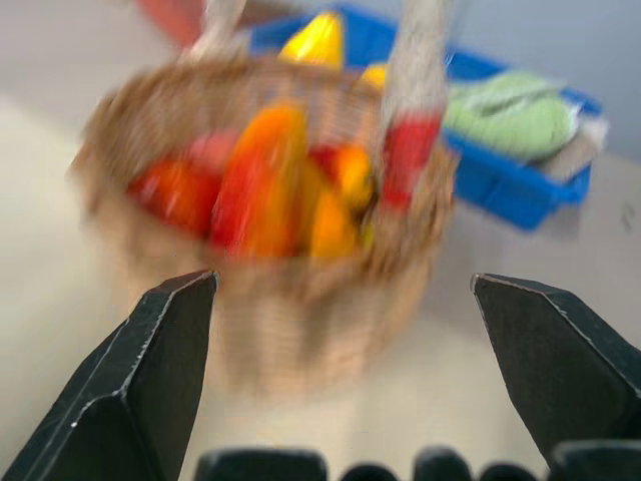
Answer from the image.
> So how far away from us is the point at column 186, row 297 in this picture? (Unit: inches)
3 inches.
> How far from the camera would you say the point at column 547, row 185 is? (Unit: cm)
32 centimeters.
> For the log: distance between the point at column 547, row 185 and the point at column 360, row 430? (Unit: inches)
10 inches.
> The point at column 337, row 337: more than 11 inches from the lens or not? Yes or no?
No.
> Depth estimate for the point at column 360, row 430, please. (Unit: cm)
21 centimeters.
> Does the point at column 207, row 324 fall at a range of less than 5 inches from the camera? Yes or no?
Yes.
